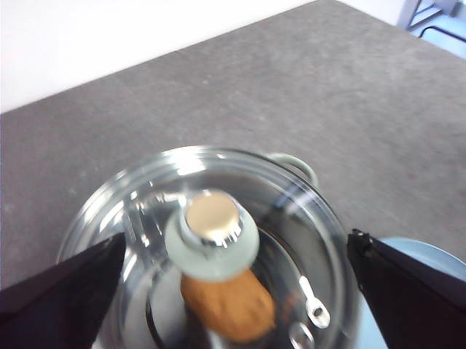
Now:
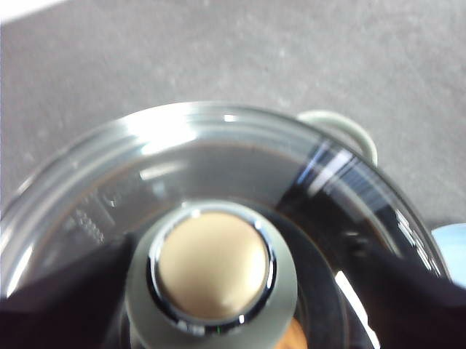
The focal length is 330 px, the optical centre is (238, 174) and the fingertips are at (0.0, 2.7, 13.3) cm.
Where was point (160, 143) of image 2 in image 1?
[179, 172]
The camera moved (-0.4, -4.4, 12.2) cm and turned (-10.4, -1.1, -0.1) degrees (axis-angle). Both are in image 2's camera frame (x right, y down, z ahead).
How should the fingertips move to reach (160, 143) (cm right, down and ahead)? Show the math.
Match in image 1: (179, 172)
Lens distortion: small
Without the rotation = (179, 172) rotated by (10.4, 1.1, 0.1) degrees = (185, 111)
Shift in y = 111 - 143 = -32 px
Pixels from centre = 111 - 174 = -63 px
Depth = (focal length * move down - pixels from centre * move ahead) / shift = (330 * (-4.4) - (-63) * 12.2) / (-32) = (-1452 - (-768.6)) / (-32) = -683.4 / (-32) = 21.4 cm
Right of the camera = (x - centre x) * depth / focal length = (160 - 238) * 21.4 / 330 = -5.1 cm
Down from the camera = (y - centre y) * depth / focal length = (143 - 174) * 21.4 / 330 = -2.0 cm
Offset = (right, down, depth) - fingertips = (-5.1, -2.0, 21.4) - (0.0, 2.7, 13.3) = (-5.1, -4.7, 8.1) cm
Between the fingers? no
